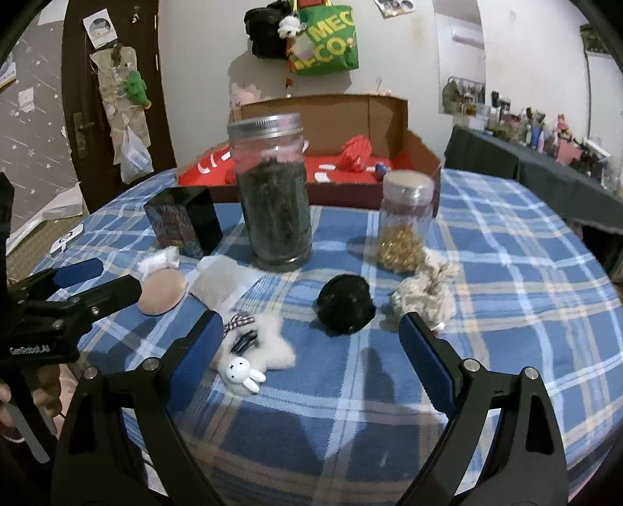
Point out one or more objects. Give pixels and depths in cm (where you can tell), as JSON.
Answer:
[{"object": "cream scrunchie", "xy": [426, 292]}, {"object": "bunny charm", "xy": [253, 350], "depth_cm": 13.2}, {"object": "black fluffy ball", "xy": [345, 299], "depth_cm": 14.0}]

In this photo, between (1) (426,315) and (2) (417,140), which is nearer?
(1) (426,315)

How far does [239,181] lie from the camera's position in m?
0.17

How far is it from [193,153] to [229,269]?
1635 mm

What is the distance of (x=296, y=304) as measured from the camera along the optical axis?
176 millimetres

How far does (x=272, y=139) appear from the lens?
0.477ft

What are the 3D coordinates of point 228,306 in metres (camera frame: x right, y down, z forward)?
(-0.064, 0.046, 0.177)

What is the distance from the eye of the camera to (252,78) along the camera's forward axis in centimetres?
111.2

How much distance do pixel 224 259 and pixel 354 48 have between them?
3.749 ft

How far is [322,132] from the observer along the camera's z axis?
0.47 metres

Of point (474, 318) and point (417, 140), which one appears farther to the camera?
point (417, 140)

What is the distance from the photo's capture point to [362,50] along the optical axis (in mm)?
914

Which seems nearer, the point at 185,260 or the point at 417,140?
the point at 185,260

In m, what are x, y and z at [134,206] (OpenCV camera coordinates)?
(-0.332, -0.079, 0.362)

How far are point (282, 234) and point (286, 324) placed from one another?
7.0cm

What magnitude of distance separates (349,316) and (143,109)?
170.8cm

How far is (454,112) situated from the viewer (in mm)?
984

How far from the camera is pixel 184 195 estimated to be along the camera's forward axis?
0.21m
